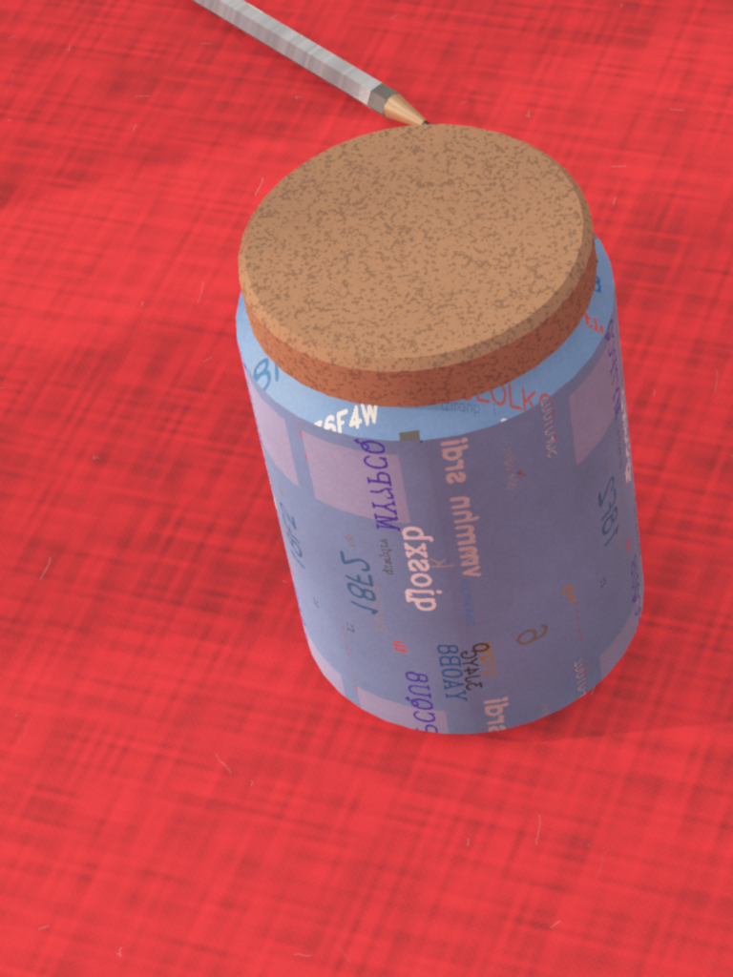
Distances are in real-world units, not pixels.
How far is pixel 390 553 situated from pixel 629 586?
7.5 cm

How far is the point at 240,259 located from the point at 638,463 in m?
0.161

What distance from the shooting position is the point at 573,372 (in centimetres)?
65.1

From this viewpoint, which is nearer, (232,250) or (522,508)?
(522,508)

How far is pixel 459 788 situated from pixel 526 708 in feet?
0.083

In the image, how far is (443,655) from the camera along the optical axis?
0.699m

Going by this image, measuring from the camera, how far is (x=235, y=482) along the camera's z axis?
2.610 feet

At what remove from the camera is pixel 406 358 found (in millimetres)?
633

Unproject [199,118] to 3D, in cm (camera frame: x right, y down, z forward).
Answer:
(-5.0, -11.2, 89.9)

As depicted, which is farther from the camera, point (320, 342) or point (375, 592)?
point (375, 592)

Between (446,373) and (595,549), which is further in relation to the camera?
(595,549)

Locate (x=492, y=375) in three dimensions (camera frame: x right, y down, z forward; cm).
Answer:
(2.7, -2.4, 63.9)

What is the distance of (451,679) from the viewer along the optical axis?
2.316 ft

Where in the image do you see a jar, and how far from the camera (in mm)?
(444,425), 644 mm

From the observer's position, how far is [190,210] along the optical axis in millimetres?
871

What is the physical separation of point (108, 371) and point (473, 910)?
213mm

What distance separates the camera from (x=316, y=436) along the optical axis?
65.5 centimetres

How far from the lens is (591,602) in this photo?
705 millimetres
